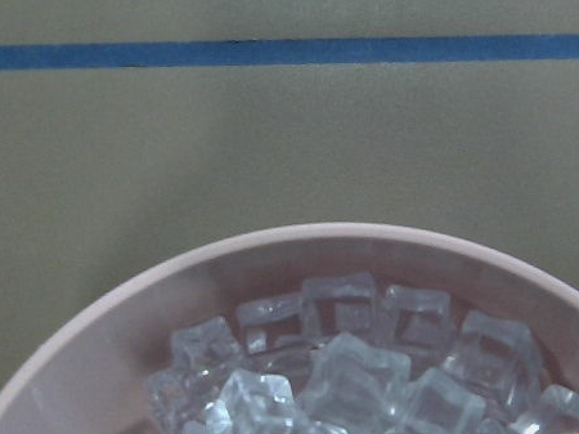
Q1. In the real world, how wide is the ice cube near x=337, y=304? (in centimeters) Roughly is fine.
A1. approximately 2 centimeters

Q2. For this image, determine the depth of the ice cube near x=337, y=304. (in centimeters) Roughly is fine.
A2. approximately 19 centimeters

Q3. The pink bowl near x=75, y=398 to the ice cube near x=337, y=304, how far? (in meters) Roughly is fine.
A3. approximately 0.08 meters

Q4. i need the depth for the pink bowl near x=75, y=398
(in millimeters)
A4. approximately 164 millimeters

